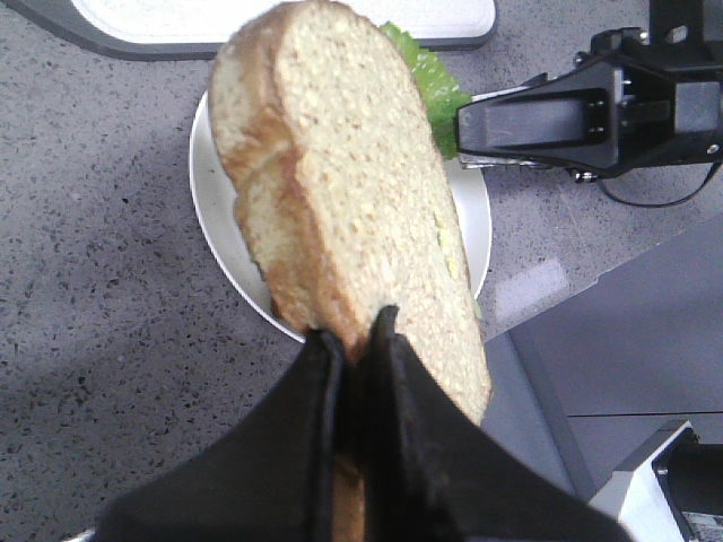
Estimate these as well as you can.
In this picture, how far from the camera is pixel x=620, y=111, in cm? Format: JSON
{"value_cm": 25.4}

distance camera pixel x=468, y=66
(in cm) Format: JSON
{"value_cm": 40.6}

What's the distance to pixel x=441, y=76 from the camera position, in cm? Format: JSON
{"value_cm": 30.8}

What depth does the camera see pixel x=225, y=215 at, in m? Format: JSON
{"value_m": 0.271}

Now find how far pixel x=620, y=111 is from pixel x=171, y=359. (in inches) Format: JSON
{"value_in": 9.0}

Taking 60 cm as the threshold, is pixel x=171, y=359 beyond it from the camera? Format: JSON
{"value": false}

